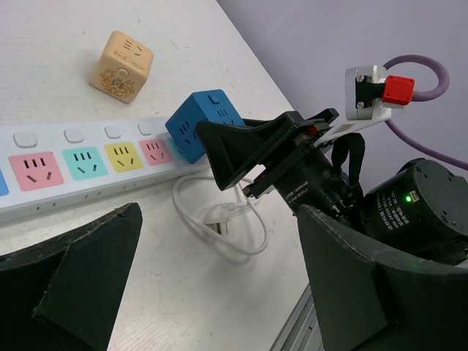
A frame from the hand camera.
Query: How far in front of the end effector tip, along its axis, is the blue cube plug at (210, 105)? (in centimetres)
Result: It's 17.9 centimetres.
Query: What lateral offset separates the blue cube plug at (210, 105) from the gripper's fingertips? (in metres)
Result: Looks like 0.016 metres left.
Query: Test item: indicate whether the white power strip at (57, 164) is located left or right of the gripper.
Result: Looks like left.
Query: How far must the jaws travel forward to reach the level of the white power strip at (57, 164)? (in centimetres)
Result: Looks like 9.1 centimetres.
